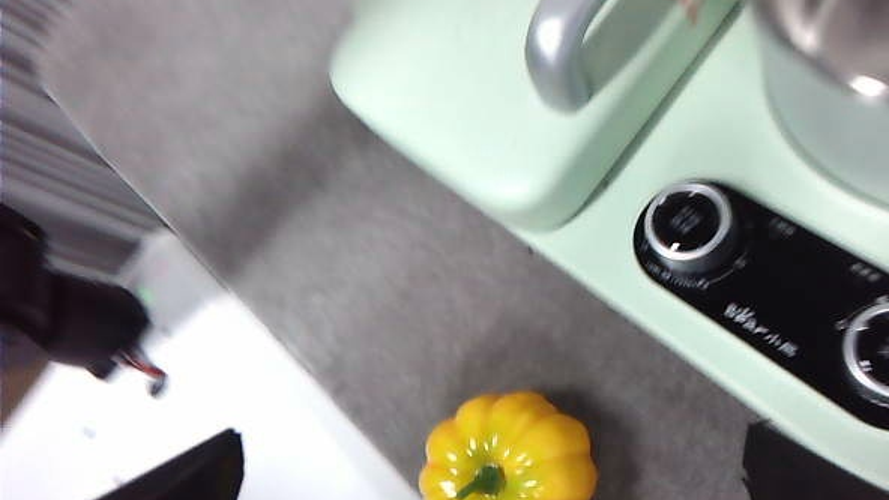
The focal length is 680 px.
(1) Find the gripper displacement, left-right and up-down in the camera view, that aligns it with the pot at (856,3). [m] Tell me briefly.
Solution: Shift it 0.146 meters right and 0.079 meters up.
(2) how far forward must the claw go to be level with the pot
[m] Tell me briefly.
Solution: The pot is 0.191 meters ahead.
